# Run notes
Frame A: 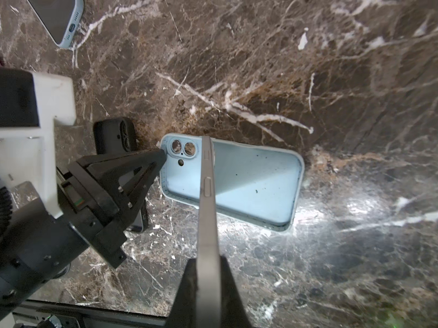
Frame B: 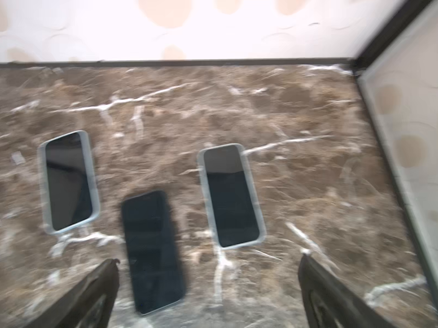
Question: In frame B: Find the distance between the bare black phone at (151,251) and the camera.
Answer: Roughly 10 inches.

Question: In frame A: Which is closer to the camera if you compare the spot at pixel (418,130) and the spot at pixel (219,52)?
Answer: Going with the spot at pixel (418,130).

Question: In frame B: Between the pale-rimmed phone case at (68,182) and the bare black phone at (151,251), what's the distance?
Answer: approx 7 inches

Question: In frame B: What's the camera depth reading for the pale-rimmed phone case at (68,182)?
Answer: Roughly 11 inches from the viewpoint.

